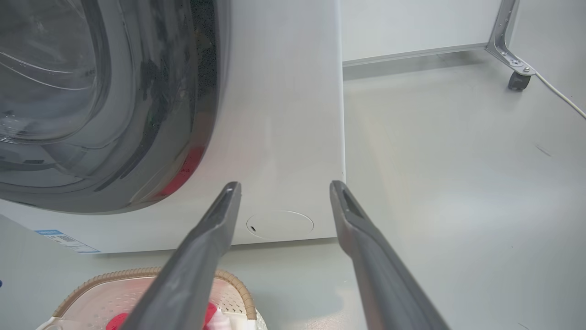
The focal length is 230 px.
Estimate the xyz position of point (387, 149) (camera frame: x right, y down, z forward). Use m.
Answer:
(0.253, -0.088, 0.601)

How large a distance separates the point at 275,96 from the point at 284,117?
0.024m

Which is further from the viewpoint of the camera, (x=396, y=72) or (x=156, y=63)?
(x=396, y=72)

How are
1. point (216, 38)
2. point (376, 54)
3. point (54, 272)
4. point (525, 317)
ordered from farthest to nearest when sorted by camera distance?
point (376, 54), point (54, 272), point (525, 317), point (216, 38)

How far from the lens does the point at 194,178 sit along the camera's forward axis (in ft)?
0.988

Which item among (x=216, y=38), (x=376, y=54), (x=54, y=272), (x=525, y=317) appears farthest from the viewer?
(x=376, y=54)

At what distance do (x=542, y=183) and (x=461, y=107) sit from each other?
31.3cm

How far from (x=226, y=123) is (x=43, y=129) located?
0.190 metres

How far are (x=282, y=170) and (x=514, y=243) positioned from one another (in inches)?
16.93

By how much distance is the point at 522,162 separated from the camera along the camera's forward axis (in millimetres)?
480

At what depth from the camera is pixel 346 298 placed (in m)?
0.378

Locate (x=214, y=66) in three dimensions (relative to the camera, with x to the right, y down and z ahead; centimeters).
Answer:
(-5.5, -8.1, 15.4)

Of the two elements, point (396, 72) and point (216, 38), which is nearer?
point (216, 38)

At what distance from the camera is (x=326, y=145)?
26.4cm

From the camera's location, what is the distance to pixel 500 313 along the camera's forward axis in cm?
31.5

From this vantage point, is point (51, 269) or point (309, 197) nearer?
point (309, 197)

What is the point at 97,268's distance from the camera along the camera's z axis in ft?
1.709

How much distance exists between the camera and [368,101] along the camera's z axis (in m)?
0.779

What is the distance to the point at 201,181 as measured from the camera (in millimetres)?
306

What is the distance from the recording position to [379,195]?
507 mm

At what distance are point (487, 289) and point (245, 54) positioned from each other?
0.472m

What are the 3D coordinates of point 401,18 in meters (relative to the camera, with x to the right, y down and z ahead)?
(0.333, -0.505, 0.672)

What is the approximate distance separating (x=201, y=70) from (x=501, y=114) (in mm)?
783
